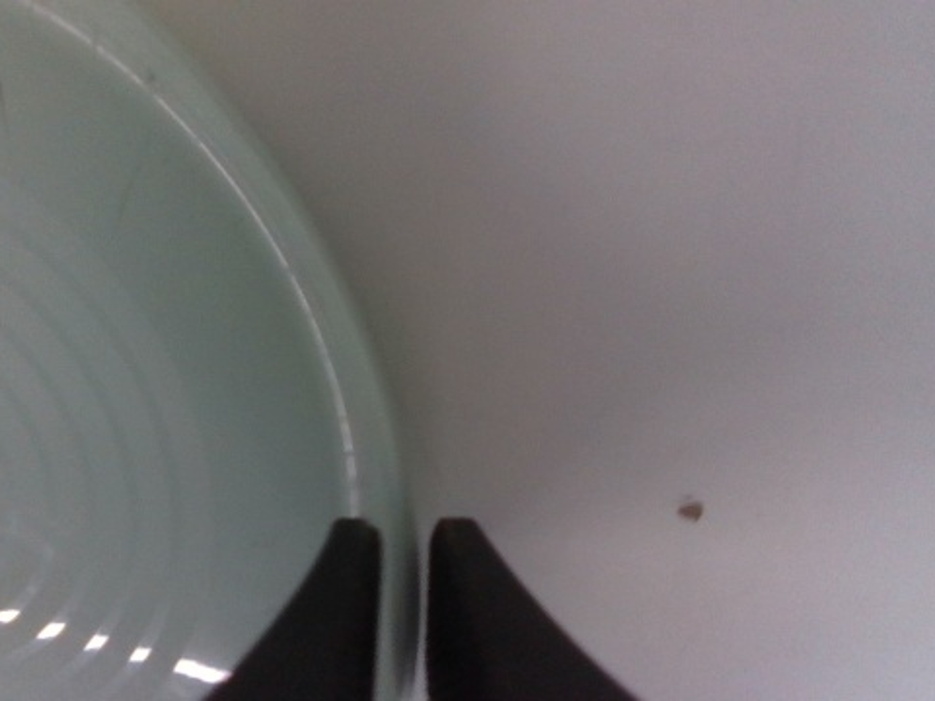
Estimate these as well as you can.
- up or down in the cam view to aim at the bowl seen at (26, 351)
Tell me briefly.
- Needs to go up.
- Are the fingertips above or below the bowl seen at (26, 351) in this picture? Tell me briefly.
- In the picture, the fingertips are below the bowl seen at (26, 351).
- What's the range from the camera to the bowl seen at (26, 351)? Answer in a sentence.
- Its depth is about 13.9 cm.
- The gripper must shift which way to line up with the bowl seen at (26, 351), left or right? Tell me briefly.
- The bowl seen at (26, 351)? left.
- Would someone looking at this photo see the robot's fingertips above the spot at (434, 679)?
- Yes.
